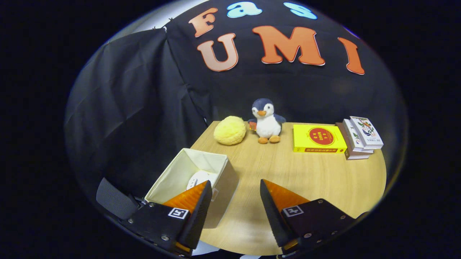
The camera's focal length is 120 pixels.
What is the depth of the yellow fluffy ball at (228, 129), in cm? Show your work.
Actual size ≈ 15.0 cm
Endpoints: (216, 125), (245, 135)
Apparent size = √((245 − 216)² + (135 − 125)²) = 31 px
Distance = focal length × actual size ÷ apparent size = 120 × 15.0 ÷ 31 = 58.1 cm
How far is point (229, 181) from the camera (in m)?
0.33
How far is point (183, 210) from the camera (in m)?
0.07
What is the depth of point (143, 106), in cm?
66.3
